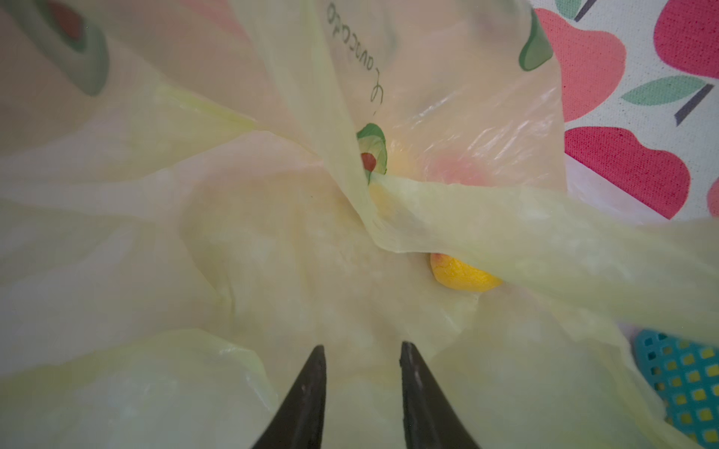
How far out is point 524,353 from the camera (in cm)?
20.8

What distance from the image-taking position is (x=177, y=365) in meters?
0.163

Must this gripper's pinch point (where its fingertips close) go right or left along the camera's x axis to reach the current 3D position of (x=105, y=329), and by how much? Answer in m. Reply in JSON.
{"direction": "left", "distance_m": 0.172}

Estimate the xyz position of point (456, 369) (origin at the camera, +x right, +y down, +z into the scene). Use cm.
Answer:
(7.4, 10.8, 19.2)

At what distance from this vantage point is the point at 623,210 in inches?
13.91

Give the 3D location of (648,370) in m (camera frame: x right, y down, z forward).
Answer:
(0.238, 0.119, 0.208)

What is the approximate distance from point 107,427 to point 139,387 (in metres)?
0.020

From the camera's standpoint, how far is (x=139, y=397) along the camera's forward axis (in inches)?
5.96

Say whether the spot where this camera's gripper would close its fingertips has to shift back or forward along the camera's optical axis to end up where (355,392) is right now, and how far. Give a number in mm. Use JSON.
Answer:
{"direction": "forward", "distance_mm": 77}

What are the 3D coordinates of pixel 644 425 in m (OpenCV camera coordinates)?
(0.216, 0.148, 0.192)

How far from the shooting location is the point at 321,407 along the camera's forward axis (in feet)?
0.278

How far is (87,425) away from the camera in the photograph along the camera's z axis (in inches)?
5.56

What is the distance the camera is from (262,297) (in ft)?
0.647

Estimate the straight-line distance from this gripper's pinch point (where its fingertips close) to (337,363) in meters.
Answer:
0.099

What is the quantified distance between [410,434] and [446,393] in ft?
0.404

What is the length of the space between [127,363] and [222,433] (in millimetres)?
75

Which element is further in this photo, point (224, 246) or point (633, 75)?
point (633, 75)

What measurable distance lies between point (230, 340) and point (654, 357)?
340mm

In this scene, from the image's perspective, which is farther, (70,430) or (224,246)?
(224,246)

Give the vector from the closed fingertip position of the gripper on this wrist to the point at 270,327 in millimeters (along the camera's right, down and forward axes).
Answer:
(-67, 25, 91)

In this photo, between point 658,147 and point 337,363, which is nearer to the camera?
point 337,363

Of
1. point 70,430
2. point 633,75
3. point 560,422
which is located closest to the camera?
point 70,430

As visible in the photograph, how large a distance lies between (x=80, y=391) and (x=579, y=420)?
0.333 meters

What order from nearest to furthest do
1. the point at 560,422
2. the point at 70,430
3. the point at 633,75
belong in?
the point at 70,430 → the point at 560,422 → the point at 633,75

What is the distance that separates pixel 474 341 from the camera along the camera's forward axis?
206 mm

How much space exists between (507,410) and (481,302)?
2.92 inches

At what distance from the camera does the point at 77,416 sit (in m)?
0.143
